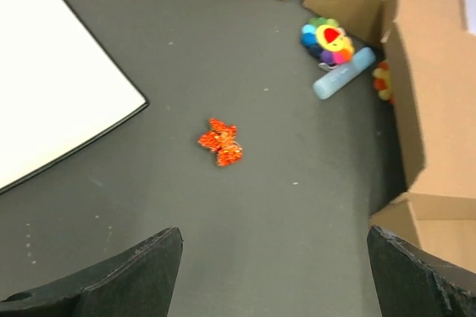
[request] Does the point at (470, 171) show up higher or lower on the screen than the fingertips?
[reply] Higher.
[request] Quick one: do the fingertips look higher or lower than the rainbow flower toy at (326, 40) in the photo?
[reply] Lower.
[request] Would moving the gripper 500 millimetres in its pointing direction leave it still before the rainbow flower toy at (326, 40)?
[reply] No.
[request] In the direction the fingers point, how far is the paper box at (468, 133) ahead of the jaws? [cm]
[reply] About 24.4 centimetres.
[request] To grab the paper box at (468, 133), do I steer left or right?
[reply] Right.
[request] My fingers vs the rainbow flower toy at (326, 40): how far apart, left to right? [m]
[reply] 0.063 metres to the right.
